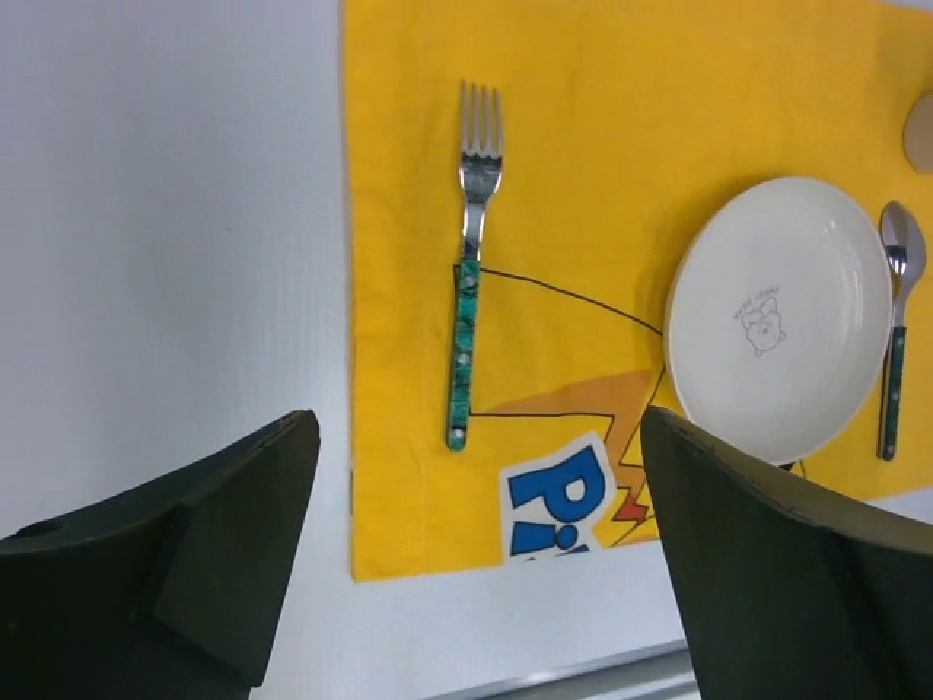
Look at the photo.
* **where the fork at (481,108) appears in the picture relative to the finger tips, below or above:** above
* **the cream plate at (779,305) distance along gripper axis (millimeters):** 211
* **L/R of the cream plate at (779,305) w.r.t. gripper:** right
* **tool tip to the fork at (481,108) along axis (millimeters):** 233
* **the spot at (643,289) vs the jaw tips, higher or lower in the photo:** higher
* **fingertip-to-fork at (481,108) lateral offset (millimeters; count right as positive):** +1
